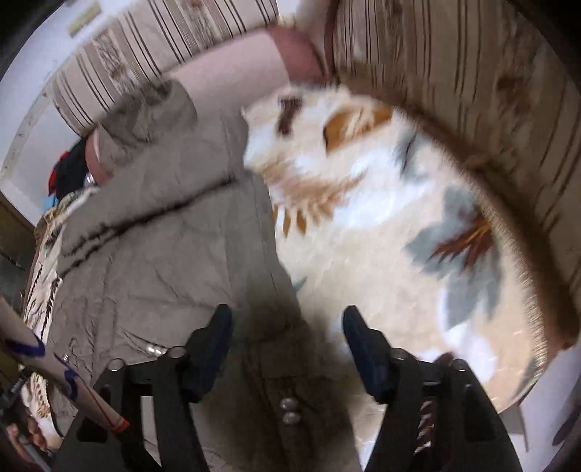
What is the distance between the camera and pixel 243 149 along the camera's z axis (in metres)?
0.326

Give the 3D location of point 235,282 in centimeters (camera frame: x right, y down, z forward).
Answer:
(-4.0, 2.5, 17.0)

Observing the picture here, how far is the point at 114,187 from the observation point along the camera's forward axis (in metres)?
0.292

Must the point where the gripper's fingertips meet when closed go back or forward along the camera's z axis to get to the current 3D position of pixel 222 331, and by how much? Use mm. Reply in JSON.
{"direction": "back", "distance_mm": 39}

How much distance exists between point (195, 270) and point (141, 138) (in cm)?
49.7

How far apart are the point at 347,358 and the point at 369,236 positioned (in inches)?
4.39

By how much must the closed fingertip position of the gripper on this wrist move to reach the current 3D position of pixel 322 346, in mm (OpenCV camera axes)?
(26, 37, 30)

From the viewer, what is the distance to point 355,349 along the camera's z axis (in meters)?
0.092

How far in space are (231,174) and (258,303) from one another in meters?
0.169

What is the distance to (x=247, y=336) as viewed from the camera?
0.143 m

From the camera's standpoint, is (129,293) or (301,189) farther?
(301,189)

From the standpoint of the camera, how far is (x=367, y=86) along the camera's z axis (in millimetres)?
362

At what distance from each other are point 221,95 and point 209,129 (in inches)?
10.97

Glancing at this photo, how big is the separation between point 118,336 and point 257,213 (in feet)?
0.636

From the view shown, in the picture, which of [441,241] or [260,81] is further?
[260,81]

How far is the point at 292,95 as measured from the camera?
43.2 cm

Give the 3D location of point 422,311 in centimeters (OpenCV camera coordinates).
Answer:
(10.6, 4.8, 14.7)

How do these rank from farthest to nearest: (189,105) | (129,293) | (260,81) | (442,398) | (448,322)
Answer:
(260,81) → (189,105) → (129,293) → (448,322) → (442,398)

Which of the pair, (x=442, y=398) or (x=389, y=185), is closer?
(x=442, y=398)

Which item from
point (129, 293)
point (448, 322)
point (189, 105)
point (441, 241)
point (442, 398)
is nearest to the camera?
point (442, 398)

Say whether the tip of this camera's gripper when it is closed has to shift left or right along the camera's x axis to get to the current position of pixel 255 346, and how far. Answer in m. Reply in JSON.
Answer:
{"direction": "left", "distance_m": 0.022}

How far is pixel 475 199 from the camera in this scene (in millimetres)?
180

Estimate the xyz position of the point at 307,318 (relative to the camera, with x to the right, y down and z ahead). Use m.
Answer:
(0.017, 0.055, 0.175)

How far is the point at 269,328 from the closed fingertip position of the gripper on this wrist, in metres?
0.021

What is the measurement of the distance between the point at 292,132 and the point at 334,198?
176 mm

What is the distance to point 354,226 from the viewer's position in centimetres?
21.1

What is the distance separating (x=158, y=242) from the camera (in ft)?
0.755
